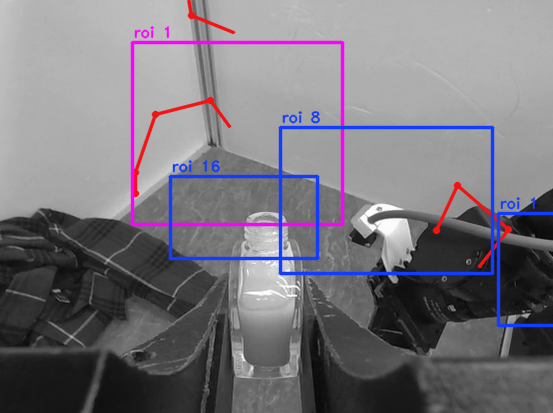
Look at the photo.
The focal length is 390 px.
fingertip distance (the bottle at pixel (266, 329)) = 4 cm
